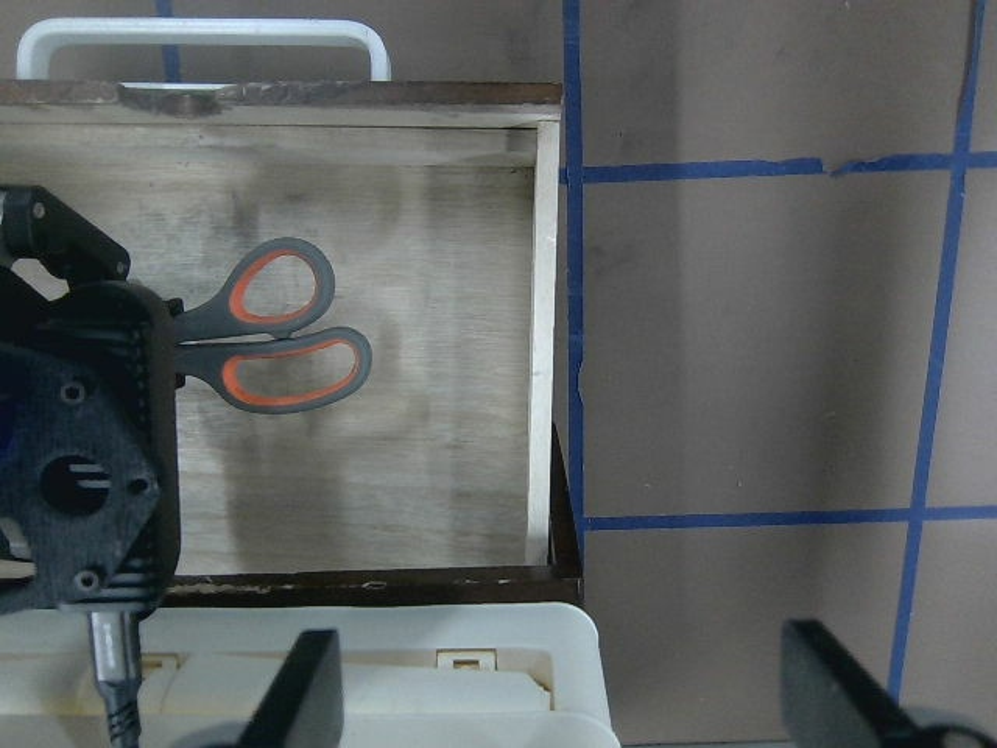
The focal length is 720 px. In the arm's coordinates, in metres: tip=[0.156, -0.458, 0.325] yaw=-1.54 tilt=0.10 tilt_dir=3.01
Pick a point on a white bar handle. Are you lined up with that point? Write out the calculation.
White bar handle: at (50, 35)
Spot straight below the gripper: (536, 429)
Gap right in the picture ~ -0.214 m
Gap up in the picture ~ 0.179 m
Picture right, in the arm's axes = (cos(yaw), sin(yaw)) = (cos(-1.54), sin(-1.54)) = (0.031, -1.000)
Picture up, in the arm's axes = (-sin(yaw), cos(yaw)) = (1.000, 0.031)
Move = gap right * picture right + gap up * picture up = -0.214 * (0.031, -1.000) + 0.179 * (1.000, 0.031) = (0.172, 0.220) m
Target = tip + move = (0.156, -0.458) + (0.172, 0.220) = (0.328, -0.238) m
Length of the move = sqrt(0.172**2 + 0.220**2) = 0.279 m
Lined up (within 0.02 m)? 0.279 >= 0.02, so no
